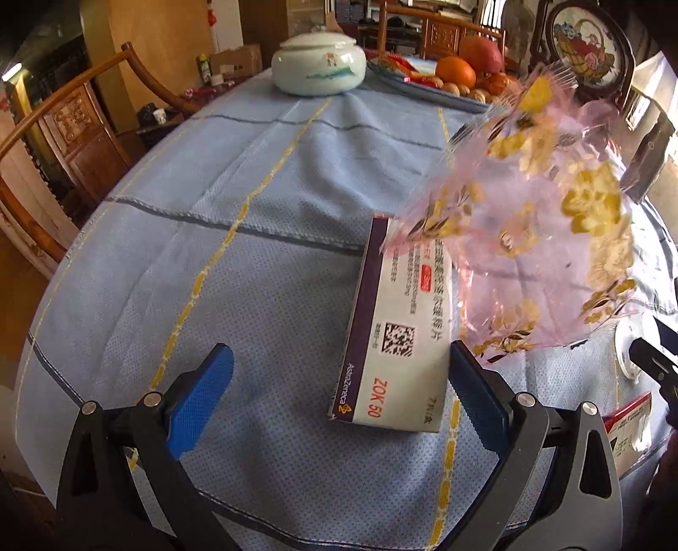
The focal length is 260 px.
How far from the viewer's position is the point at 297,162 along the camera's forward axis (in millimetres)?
204

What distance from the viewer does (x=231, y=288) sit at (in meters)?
0.14

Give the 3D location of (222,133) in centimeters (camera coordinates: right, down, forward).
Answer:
(-13.0, -15.4, 24.1)

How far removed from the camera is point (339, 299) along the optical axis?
0.14m

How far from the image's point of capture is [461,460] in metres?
0.09

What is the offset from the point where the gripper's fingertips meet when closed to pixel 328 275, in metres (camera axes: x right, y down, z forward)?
(-0.006, -0.033, 0.013)

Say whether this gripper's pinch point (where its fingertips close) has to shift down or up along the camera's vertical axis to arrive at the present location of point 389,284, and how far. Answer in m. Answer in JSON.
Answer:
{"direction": "up", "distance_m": 0.029}

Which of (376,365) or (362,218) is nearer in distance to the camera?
(376,365)

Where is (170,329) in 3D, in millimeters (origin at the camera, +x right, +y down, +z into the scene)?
(-95, 33, 123)

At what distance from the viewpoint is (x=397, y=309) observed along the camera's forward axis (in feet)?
0.35

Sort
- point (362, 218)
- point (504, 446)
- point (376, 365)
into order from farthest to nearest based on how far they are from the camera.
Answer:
point (362, 218) > point (376, 365) > point (504, 446)

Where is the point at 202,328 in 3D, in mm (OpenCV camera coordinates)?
(-74, 31, 125)

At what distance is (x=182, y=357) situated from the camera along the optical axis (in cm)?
11.5

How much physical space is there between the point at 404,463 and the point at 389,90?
432 mm

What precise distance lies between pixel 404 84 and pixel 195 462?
0.46 metres

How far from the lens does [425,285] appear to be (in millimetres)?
114

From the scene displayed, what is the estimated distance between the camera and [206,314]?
13.0cm

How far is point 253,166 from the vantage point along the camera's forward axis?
0.20 meters

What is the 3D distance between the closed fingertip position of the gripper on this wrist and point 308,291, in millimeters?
30

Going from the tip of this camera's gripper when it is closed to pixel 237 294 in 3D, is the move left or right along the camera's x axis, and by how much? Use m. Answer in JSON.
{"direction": "left", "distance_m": 0.056}

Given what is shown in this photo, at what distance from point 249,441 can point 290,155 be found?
0.21 metres

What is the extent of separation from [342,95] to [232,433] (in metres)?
0.38

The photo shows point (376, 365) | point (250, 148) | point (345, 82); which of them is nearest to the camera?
point (376, 365)

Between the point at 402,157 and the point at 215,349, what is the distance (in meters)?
0.21

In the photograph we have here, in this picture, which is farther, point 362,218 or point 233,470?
point 362,218

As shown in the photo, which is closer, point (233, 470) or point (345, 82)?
point (233, 470)

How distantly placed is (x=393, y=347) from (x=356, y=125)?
23.2 centimetres
